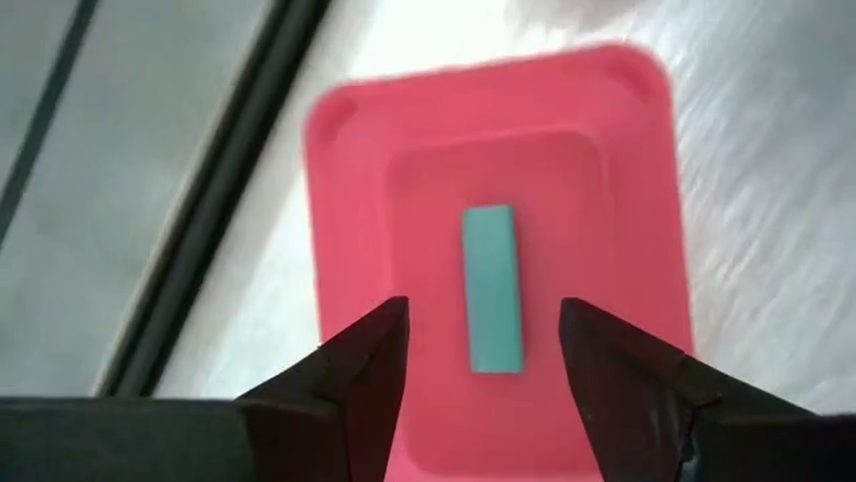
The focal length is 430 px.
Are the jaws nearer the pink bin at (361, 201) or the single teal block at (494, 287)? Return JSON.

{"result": "single teal block"}

